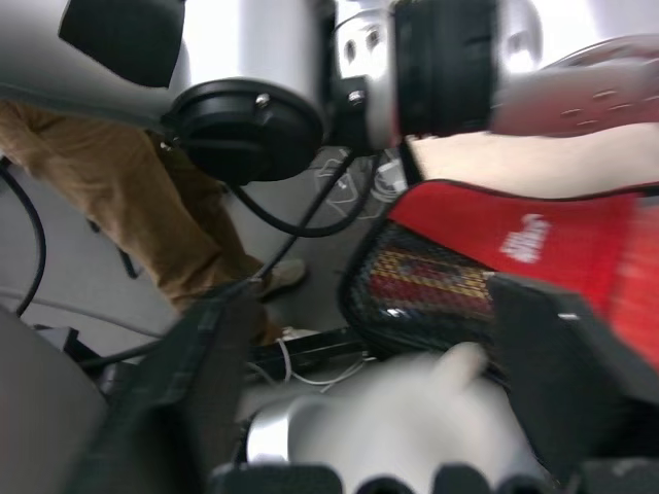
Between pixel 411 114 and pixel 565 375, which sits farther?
pixel 411 114

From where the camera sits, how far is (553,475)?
0.252ft

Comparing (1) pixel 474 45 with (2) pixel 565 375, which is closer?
(2) pixel 565 375

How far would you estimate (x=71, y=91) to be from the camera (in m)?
0.185

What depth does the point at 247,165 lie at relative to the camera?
188 mm

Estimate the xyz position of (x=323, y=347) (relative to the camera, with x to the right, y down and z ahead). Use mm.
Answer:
(-5, 210, 839)

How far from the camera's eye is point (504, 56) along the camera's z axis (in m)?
0.157

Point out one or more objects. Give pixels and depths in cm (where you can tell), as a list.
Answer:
- fluffy ball (392, 427)
- case (514, 242): 21.4 cm

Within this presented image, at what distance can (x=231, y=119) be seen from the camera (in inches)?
6.56

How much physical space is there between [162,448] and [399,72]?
162mm

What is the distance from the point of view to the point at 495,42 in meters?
0.157

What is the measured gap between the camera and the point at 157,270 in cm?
80.5

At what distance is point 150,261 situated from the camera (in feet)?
2.600

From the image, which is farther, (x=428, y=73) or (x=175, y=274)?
(x=175, y=274)

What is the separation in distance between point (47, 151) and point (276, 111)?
0.621 meters

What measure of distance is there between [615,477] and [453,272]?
0.569 feet

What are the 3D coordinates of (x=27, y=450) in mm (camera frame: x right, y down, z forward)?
(-147, 101, 196)

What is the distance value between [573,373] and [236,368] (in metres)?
0.065
